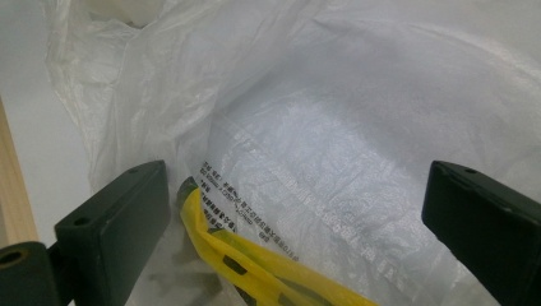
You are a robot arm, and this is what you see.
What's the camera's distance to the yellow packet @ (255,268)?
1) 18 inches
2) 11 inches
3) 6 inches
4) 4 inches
4)
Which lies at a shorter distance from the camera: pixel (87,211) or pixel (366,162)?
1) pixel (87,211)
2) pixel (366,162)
1)
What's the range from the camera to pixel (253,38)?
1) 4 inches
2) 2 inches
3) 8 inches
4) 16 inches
3)
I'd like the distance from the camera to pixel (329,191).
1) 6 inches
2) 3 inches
1)
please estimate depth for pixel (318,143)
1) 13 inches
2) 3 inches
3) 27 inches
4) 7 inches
4)
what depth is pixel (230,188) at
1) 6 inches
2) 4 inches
1)
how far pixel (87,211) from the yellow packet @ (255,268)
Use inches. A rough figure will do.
2 inches.
